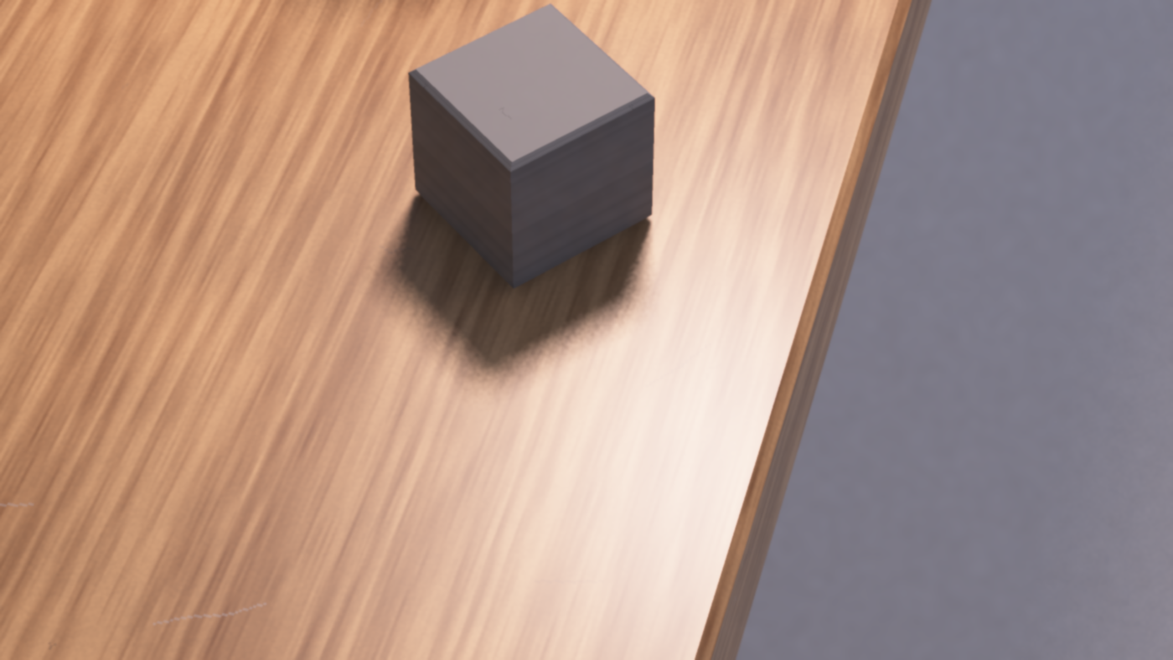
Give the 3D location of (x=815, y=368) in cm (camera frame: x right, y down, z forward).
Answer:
(3.7, 0.6, 46.8)

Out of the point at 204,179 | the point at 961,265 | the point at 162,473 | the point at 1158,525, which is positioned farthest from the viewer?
the point at 961,265

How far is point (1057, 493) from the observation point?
1.401m

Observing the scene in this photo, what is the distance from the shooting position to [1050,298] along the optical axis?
58.61 inches

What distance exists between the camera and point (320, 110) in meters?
0.480

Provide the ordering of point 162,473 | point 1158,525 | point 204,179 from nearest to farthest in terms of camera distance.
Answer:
point 162,473 < point 204,179 < point 1158,525

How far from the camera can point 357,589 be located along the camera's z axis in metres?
0.413

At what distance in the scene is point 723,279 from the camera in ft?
1.490

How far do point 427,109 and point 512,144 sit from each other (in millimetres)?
19

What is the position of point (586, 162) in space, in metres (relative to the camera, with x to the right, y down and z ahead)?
(0.000, -0.026, 0.443)

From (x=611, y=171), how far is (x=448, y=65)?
30 millimetres

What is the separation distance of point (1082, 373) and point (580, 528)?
3.490ft

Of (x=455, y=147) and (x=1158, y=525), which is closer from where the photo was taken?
(x=455, y=147)

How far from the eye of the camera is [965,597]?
1358 millimetres

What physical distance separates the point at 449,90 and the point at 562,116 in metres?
0.018

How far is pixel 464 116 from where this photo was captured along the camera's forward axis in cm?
43.9

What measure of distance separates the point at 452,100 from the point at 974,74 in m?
1.190

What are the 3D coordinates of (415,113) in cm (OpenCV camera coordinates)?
(-2.7, -3.4, 45.2)

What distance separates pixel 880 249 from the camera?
1.512 meters

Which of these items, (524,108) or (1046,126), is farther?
(1046,126)

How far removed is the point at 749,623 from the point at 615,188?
0.913 m

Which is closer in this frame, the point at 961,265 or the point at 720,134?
the point at 720,134

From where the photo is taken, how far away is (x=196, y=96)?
0.482m
